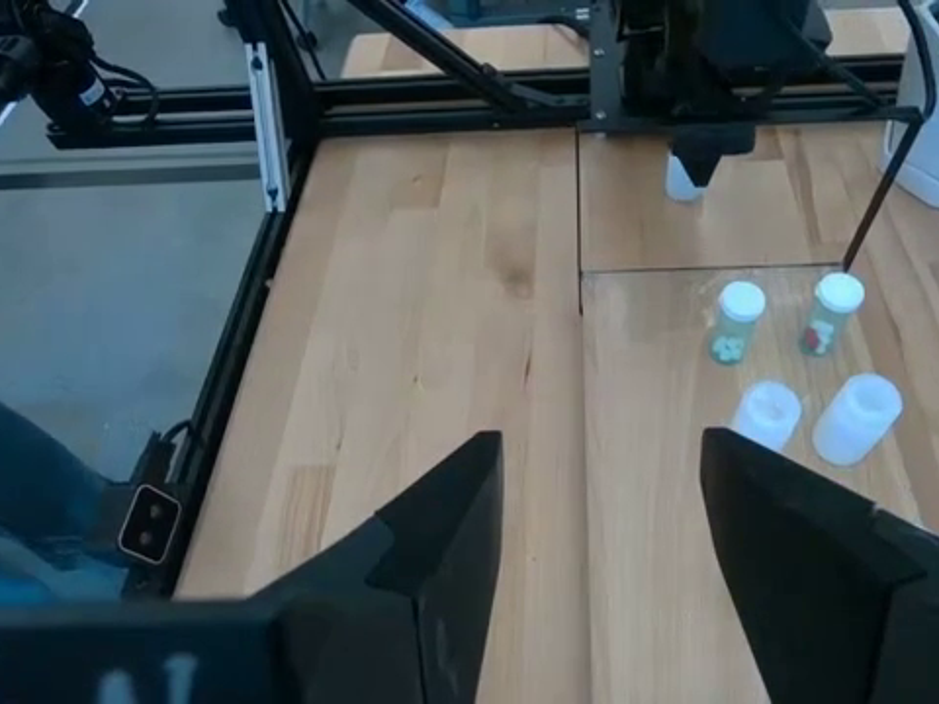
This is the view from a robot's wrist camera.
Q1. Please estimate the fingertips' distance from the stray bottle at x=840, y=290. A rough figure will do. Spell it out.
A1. Thirty-three centimetres.

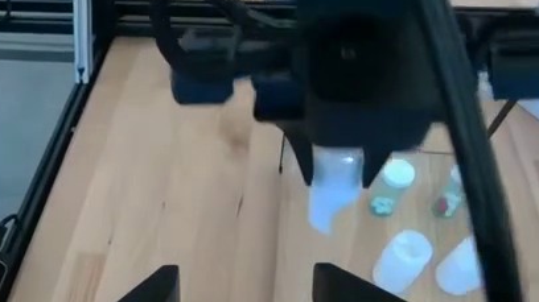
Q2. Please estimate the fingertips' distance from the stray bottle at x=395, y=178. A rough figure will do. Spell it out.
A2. Thirty-one centimetres.

